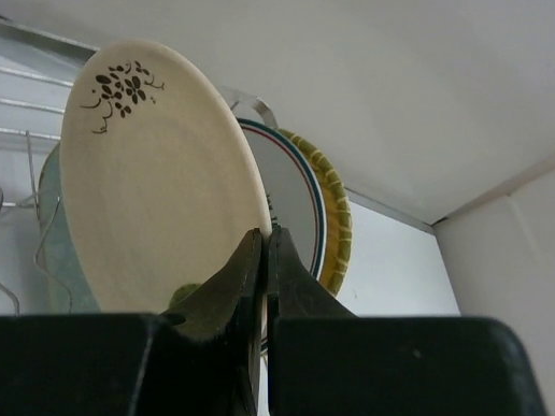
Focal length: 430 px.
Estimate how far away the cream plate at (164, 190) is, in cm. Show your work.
Physical span ~ 10.7 cm
Edges: (111, 45), (191, 283)
Span in pixels = sqrt((191 - 111)**2 + (283 - 45)**2) = 251 px
Distance from the camera = focal length * physical span / span in pixels = 430 * 10.7 / 251 = 18.3 cm
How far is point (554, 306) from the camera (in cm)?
69.0
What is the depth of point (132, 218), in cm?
20.4
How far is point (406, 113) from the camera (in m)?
0.583
